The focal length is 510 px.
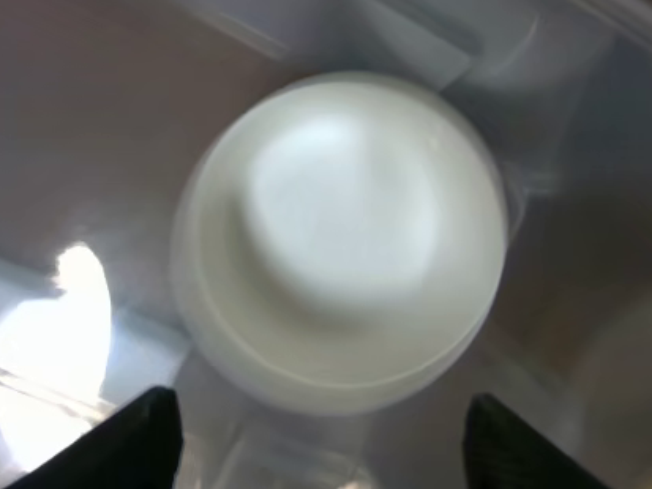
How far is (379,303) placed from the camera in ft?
0.669

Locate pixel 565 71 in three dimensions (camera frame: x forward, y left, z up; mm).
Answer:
(253, -118, 85)

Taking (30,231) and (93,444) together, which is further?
(30,231)

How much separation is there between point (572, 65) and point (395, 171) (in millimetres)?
131

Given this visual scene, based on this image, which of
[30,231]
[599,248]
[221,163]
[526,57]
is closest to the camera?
[221,163]

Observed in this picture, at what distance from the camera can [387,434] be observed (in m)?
0.269

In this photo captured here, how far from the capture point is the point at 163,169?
0.229 meters

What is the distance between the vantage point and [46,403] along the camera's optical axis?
9.50 inches

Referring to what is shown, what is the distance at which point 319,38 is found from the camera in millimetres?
233

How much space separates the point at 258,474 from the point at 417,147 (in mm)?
184

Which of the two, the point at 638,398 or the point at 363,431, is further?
the point at 638,398

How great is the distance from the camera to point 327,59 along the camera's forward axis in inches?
9.25

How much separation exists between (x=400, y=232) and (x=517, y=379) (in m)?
0.133

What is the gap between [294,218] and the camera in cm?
19.2

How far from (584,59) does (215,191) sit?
0.197 m

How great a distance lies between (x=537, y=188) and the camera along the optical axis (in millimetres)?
260

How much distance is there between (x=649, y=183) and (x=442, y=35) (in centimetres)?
13.5

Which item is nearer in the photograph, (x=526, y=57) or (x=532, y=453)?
(x=532, y=453)

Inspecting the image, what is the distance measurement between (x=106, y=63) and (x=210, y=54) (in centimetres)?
4.5

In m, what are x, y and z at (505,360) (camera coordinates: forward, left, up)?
(0.272, -0.095, -0.061)

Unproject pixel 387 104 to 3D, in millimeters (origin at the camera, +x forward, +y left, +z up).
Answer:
(182, -22, 50)

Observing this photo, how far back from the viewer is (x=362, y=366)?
0.201 metres

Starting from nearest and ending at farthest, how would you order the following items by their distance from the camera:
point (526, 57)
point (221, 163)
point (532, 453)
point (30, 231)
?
point (532, 453) < point (221, 163) < point (30, 231) < point (526, 57)
